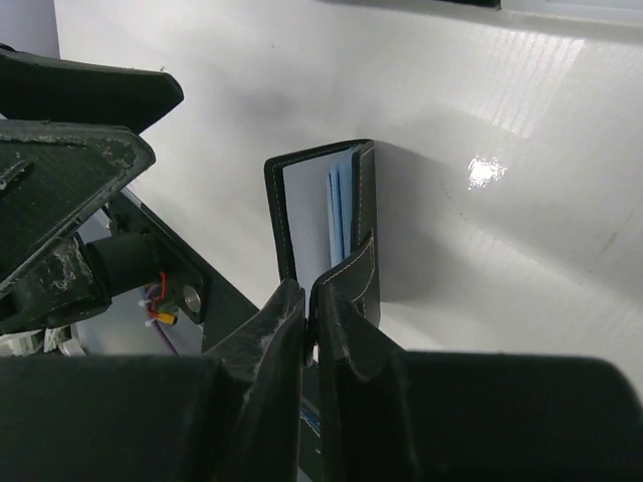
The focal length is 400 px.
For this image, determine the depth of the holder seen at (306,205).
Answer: Around 0.173 m.
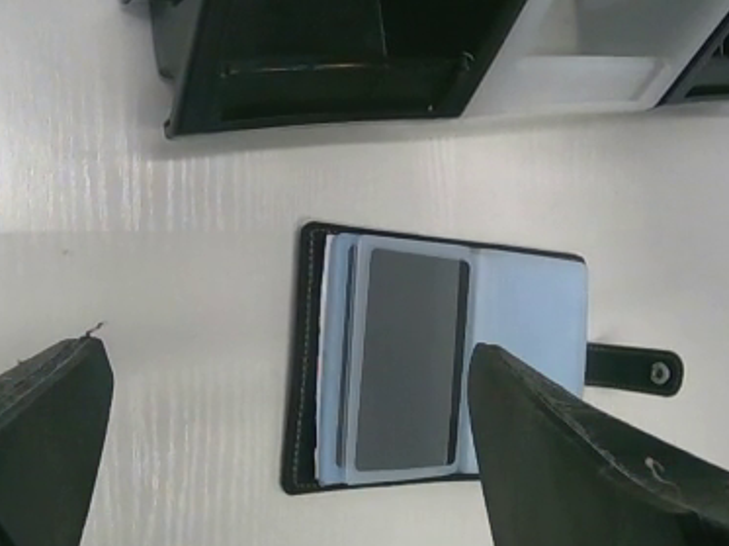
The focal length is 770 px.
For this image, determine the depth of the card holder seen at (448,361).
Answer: Around 0.321 m.
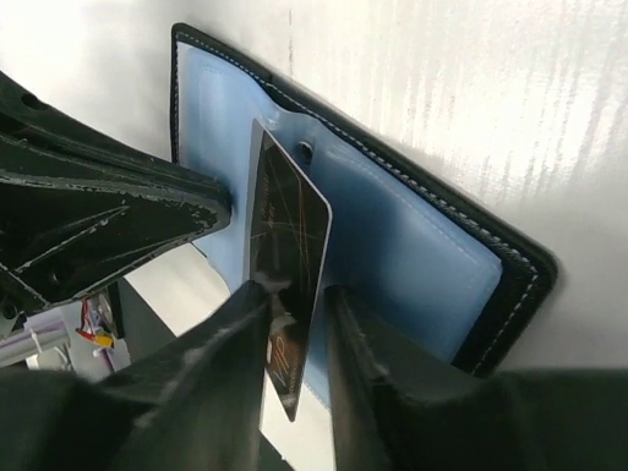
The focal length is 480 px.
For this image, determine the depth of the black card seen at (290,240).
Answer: Around 0.142 m.
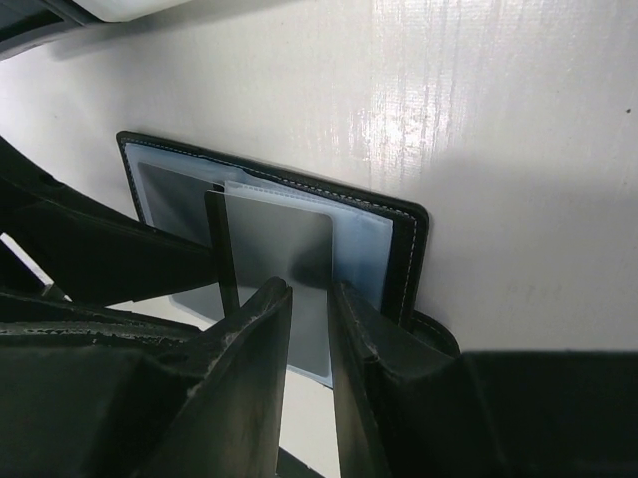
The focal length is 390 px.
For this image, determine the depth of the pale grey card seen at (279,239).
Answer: Around 0.157 m.
